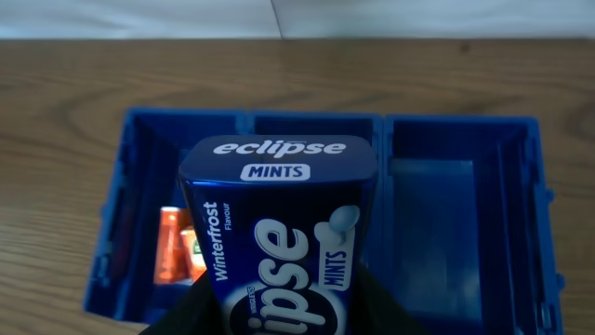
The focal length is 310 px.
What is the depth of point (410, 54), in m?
0.315
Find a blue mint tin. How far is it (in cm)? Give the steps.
Pixel: (279, 242)
Edges: (199, 234), (363, 234)
Apparent size = 363 - 199 = 164 px
Real size ≈ 3.4 cm
Distance from the camera = focal length × real size / apparent size = 310 × 3.4 / 164 = 6.4 cm
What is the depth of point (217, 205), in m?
0.060
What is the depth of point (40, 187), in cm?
32.6
